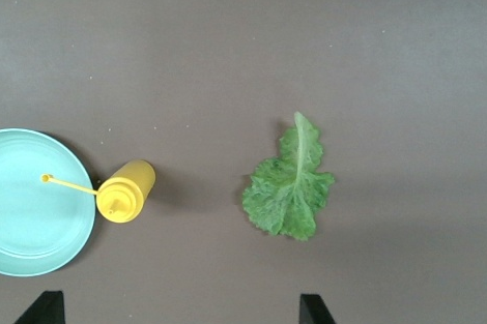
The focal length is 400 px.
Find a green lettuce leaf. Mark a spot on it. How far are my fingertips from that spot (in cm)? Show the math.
Where the fingertips would meet: at (185, 303), depth ≈ 16.4 cm
Green lettuce leaf: at (291, 184), depth ≈ 53.0 cm
Forward = object depth − fingertip depth = 53.0 − 16.4 = 36.6 cm
Right of the fingertips ≈ 11.6 cm
Down from the fingertips ≈ -2.3 cm
Straight-line distance = √(forward² + right² + down²) = √(36.6² + 11.6² + (-2.3)²) = 38.5 cm
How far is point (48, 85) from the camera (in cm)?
52.6
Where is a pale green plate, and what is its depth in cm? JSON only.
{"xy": [18, 202], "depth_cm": 53.9}
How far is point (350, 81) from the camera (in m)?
0.537
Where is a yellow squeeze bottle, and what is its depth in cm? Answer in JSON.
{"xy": [124, 192], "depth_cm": 39.6}
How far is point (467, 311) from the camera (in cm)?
58.2
